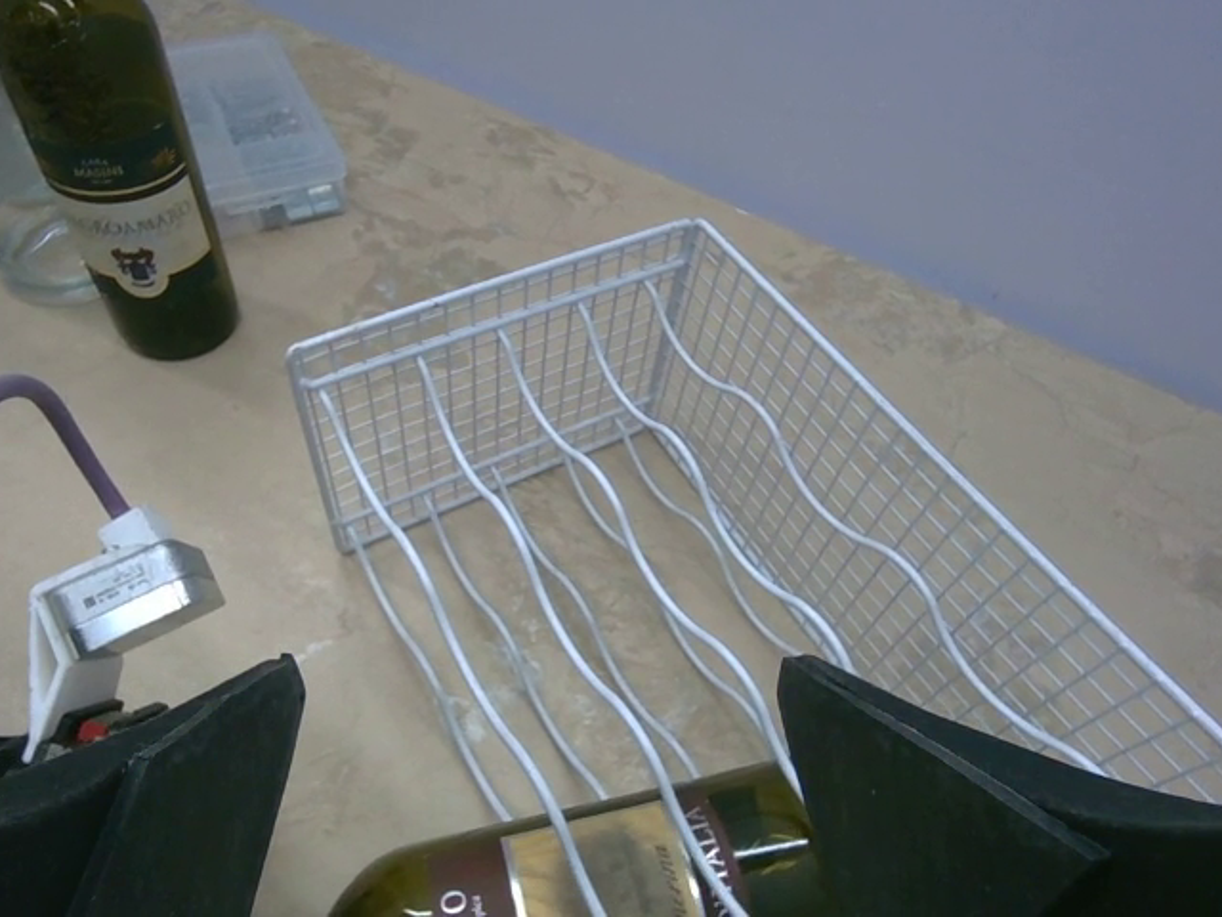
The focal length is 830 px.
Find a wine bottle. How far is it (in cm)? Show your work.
Location: (81, 62)
Edges: (54, 189), (192, 144)
Size in the image = √((192 - 54)² + (189 - 144)²) = 145 px
Actual size ≈ 7.0 cm
Depth = focal length × actual size / size in the image = 830 × 7.0 / 145 = 40.1 cm
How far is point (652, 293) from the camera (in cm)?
39.9
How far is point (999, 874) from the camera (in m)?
0.077
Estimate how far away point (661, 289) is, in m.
0.408
